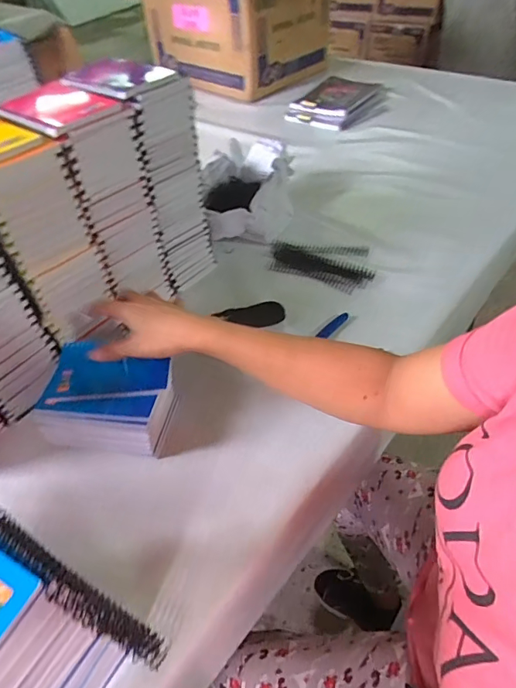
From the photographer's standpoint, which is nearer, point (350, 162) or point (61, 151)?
point (61, 151)

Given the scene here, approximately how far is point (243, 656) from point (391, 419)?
36.6 cm

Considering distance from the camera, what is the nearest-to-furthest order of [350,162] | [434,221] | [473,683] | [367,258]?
[473,683], [367,258], [434,221], [350,162]

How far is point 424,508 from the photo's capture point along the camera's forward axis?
23.54 inches

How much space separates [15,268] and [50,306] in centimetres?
5.9

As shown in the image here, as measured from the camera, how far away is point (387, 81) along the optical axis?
1157mm

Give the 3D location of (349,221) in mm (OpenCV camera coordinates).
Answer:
(158, -212, 776)

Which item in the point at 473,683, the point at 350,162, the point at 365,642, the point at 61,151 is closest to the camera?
the point at 473,683

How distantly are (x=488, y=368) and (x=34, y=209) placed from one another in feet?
1.407

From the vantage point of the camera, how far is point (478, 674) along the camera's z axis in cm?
25.8

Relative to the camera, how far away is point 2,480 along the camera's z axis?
19.20 inches

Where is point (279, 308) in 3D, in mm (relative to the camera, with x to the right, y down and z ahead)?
(30, -50, 623)

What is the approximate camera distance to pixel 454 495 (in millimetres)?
320

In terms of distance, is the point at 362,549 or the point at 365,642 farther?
the point at 362,549

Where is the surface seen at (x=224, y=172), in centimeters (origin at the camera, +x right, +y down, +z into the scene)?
(-5.9, -30.2, 78.6)

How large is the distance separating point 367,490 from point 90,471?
394mm

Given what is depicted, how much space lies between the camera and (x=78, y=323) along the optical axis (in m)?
0.542

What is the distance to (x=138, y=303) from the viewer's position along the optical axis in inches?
17.76

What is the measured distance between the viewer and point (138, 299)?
0.468m

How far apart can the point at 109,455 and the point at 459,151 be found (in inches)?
34.36

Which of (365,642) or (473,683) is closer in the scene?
(473,683)

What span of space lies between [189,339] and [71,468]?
21.0cm

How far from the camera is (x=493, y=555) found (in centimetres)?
27.6
